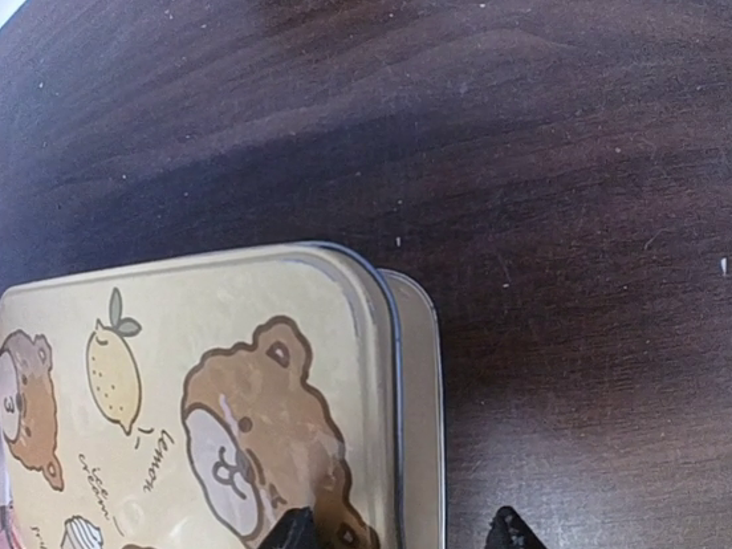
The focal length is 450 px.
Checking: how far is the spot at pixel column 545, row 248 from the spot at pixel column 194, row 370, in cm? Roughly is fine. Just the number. 11
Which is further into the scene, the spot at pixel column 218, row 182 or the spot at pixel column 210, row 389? spot at pixel column 218, row 182
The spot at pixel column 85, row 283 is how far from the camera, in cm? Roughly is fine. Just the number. 13
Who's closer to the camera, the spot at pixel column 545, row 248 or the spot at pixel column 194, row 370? spot at pixel column 194, row 370
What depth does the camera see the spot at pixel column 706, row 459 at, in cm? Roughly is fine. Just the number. 11
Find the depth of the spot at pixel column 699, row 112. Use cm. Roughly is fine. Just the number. 11
